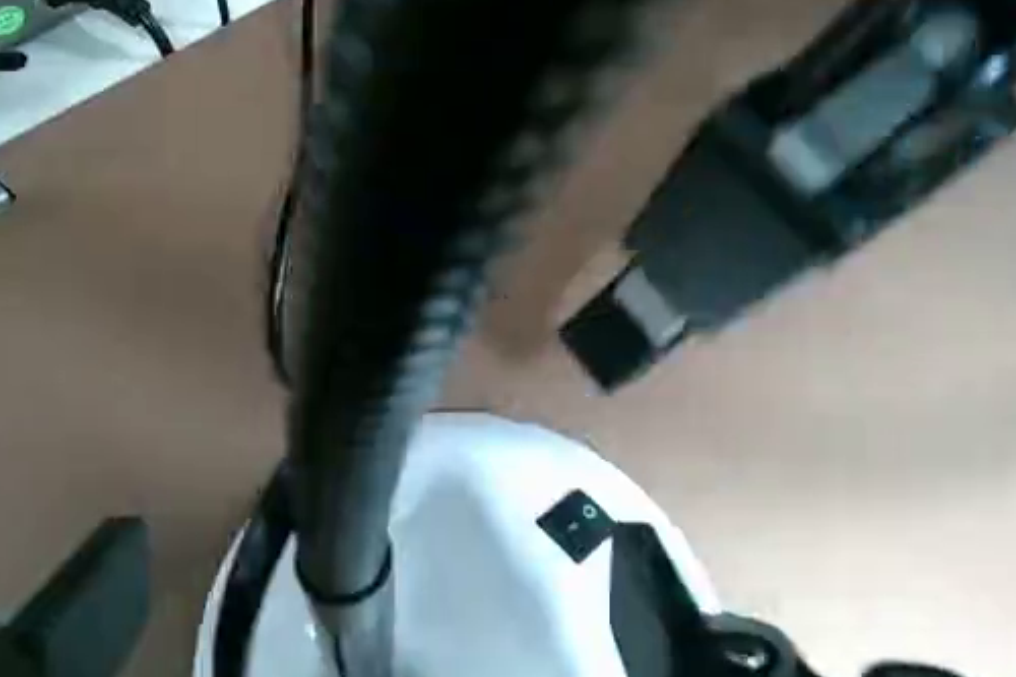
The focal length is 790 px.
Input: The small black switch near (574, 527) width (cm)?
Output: 1.7 centimeters.
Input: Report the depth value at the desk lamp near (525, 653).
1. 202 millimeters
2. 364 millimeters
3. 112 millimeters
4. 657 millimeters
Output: 1.
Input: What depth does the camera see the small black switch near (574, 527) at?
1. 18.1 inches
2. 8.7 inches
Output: 2.
